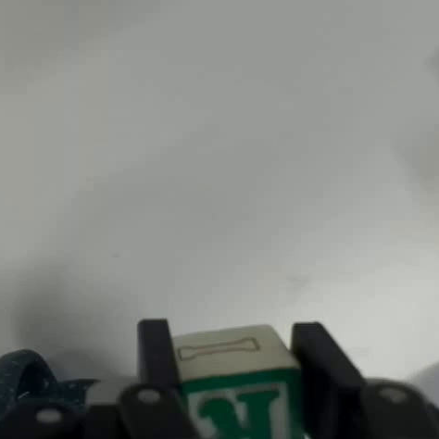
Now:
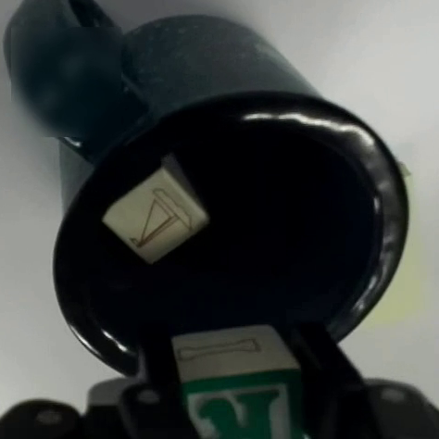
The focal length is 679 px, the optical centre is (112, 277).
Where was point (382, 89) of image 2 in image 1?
out of view
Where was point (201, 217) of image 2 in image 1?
out of view
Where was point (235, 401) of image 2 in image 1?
moved
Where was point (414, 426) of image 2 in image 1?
on the gripper
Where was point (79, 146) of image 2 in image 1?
out of view
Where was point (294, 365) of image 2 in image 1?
on the gripper
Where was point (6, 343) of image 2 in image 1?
out of view
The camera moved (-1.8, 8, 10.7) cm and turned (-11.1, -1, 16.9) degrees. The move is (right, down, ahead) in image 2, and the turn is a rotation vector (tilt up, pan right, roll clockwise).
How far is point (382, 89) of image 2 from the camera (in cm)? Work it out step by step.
In image 1: out of view, so can't triangulate
Depth: about 27.4 cm
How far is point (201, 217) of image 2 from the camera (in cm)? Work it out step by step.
In image 1: out of view, so can't triangulate
Depth: about 23.7 cm
